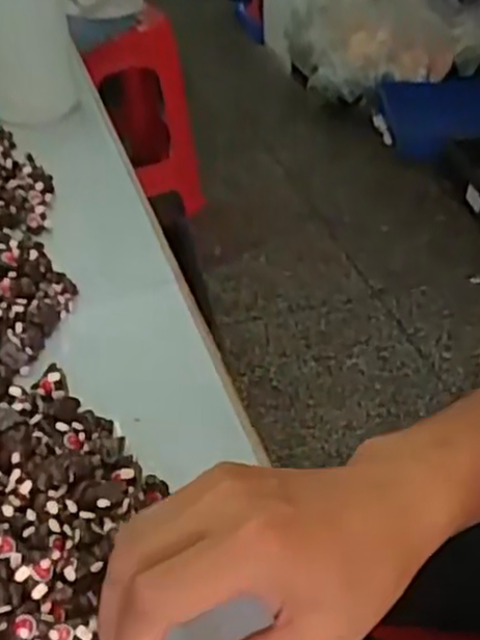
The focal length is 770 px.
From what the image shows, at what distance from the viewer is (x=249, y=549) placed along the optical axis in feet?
0.92

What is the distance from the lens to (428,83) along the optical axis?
233.0cm

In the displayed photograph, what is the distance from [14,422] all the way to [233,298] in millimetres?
1371

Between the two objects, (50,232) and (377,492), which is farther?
(50,232)

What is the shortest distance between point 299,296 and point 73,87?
3.325 ft

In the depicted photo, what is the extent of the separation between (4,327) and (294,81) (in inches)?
84.98

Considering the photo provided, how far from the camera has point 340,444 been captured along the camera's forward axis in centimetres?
141.5

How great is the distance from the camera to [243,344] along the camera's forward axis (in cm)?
164.7

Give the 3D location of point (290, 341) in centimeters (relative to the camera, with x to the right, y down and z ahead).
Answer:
(10.7, 4.9, 165.8)

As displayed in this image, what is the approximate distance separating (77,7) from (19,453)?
5.285 feet

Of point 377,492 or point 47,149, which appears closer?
point 377,492

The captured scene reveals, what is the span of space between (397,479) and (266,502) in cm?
6.4

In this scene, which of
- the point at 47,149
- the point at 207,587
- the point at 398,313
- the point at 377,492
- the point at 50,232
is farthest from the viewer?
the point at 398,313

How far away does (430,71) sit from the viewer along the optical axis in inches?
92.09

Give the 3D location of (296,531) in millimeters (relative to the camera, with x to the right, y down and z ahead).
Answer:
(22, 81, 287)

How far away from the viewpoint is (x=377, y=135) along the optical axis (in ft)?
7.29

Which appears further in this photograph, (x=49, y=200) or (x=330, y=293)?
(x=330, y=293)

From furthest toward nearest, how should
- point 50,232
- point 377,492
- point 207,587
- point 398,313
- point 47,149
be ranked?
1. point 398,313
2. point 47,149
3. point 50,232
4. point 377,492
5. point 207,587

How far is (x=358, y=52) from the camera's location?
2.42 meters

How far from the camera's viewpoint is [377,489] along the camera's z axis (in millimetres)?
321

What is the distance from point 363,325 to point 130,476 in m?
1.34

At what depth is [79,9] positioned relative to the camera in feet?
6.01

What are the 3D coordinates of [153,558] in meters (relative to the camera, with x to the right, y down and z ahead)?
(-0.034, 0.092, 0.287)
